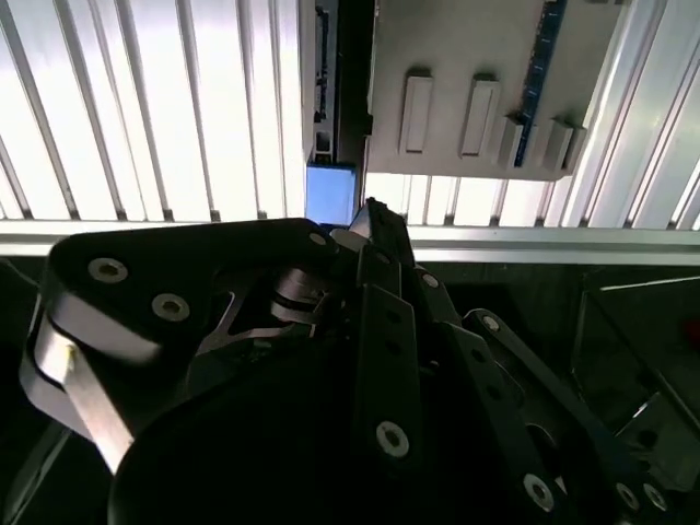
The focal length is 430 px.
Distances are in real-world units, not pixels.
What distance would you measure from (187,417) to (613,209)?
39.5cm

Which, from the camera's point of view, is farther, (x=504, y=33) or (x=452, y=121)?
(x=452, y=121)

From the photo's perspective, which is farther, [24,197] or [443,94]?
[24,197]

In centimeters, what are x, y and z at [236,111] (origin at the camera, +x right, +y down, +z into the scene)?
(-8.3, -11.0, 31.9)

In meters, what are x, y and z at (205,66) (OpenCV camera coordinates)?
(-0.101, -0.136, 0.302)

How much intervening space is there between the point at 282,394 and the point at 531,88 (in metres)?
0.29

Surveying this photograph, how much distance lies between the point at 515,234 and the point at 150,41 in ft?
1.05

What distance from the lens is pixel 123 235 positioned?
0.270 feet

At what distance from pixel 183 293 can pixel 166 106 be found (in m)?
0.29

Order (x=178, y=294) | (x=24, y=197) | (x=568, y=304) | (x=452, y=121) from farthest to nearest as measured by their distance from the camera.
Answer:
1. (x=568, y=304)
2. (x=24, y=197)
3. (x=452, y=121)
4. (x=178, y=294)

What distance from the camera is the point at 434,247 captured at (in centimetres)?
38.5

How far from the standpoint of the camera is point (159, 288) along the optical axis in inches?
3.00

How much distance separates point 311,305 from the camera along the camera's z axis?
0.365 ft

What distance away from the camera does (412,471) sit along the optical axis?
6.2cm

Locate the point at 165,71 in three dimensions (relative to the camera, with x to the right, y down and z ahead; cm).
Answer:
(-12.9, -13.3, 30.4)

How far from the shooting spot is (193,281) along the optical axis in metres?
0.08

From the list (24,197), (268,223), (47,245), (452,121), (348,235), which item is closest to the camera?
(268,223)

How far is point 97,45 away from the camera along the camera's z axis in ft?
0.96

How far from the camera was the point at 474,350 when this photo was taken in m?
0.10

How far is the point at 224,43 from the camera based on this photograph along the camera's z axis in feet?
0.96

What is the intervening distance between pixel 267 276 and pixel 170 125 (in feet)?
0.88

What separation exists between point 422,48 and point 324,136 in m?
0.16

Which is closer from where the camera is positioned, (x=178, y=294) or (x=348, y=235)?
(x=178, y=294)
